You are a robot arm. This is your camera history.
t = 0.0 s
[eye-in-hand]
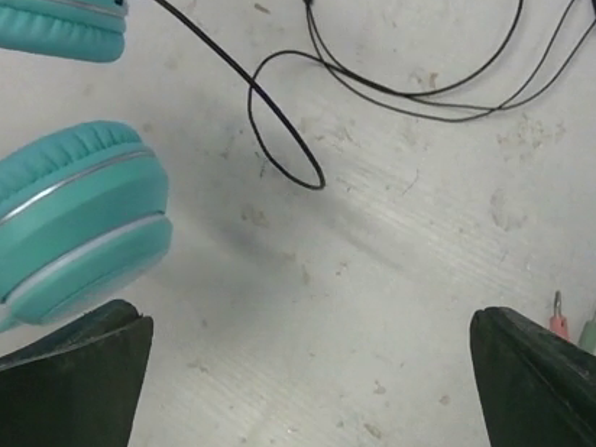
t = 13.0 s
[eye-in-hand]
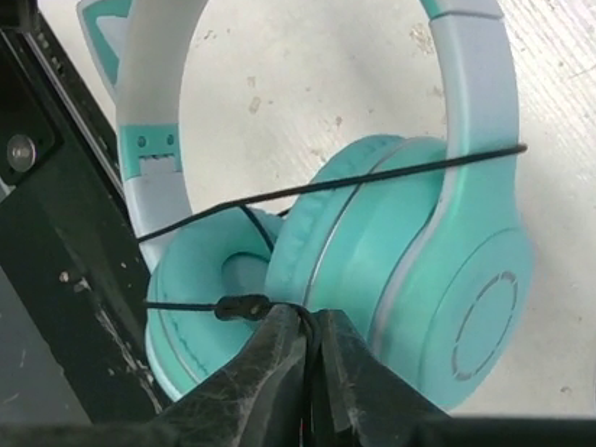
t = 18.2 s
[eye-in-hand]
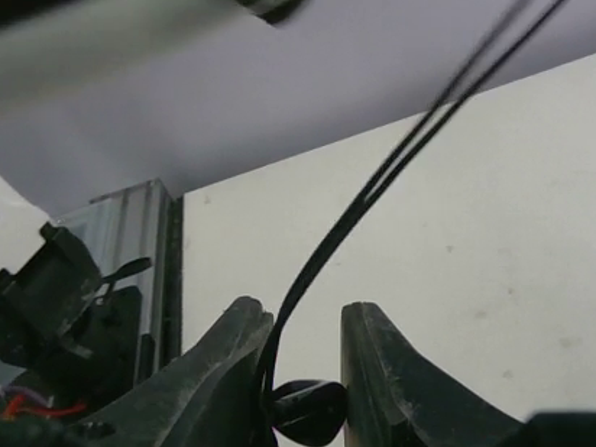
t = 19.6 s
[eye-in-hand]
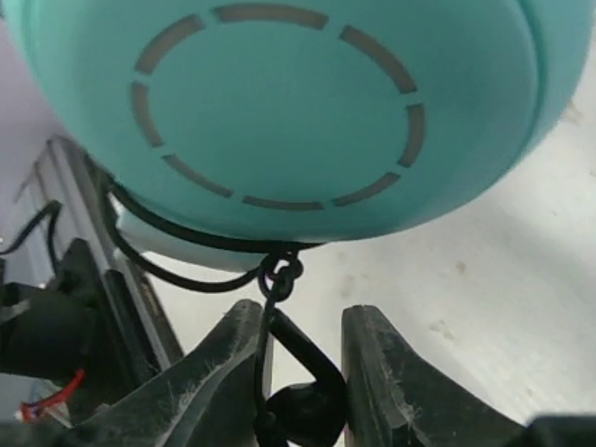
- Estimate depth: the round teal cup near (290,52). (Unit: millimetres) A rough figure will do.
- Around 85 mm
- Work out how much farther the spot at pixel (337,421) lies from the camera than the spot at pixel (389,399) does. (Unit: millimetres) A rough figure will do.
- Around 34 mm
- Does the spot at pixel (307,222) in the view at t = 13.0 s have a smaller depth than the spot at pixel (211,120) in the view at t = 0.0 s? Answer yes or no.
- Yes
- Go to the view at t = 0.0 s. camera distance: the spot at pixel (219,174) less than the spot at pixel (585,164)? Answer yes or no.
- No
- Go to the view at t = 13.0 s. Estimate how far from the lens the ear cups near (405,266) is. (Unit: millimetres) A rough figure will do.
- Around 160 mm
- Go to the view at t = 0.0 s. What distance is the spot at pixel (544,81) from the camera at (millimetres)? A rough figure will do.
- Around 362 mm
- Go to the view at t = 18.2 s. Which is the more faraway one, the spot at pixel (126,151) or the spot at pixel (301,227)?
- The spot at pixel (126,151)
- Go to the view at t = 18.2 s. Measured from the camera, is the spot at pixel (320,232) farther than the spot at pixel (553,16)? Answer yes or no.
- No
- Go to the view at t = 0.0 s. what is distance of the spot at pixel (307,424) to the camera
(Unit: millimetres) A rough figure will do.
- Around 367 mm
